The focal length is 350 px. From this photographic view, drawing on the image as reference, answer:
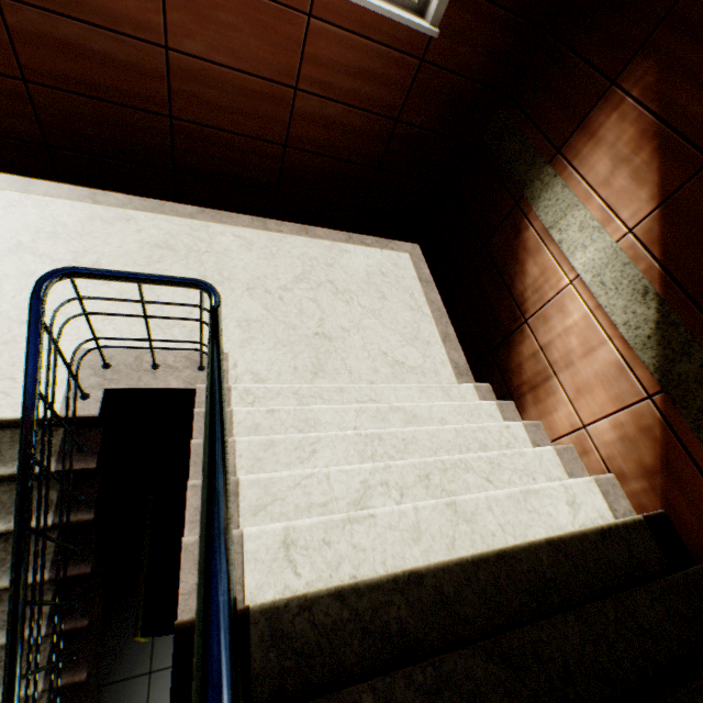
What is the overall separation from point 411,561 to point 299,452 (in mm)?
860

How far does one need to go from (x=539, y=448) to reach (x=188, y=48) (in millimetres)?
4036

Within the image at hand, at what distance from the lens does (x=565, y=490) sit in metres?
2.22

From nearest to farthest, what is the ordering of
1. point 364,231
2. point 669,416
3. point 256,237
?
point 669,416 → point 256,237 → point 364,231

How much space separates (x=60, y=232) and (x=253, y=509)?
304 cm

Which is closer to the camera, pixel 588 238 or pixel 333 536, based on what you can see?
pixel 333 536

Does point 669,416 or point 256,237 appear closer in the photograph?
point 669,416

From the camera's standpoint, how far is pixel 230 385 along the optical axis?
2615 millimetres

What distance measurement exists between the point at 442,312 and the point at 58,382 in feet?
11.9

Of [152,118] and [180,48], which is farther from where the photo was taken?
[152,118]

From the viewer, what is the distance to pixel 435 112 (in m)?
3.44

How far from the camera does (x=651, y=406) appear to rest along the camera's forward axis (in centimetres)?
224

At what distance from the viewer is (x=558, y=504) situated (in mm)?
2141

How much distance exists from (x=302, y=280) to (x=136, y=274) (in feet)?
6.35

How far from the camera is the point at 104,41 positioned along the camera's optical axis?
2592mm

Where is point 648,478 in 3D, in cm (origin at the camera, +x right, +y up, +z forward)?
(190, -81, 225)

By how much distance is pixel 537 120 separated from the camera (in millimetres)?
3109

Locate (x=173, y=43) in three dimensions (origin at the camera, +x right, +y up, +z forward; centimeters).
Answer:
(-136, 234, 267)

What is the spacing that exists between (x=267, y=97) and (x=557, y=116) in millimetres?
2471

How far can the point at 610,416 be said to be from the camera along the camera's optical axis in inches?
97.3

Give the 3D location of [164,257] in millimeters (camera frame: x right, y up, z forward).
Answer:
(-1749, 877, 3283)

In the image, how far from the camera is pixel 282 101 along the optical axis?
312cm

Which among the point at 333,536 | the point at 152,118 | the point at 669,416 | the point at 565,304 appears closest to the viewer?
the point at 333,536
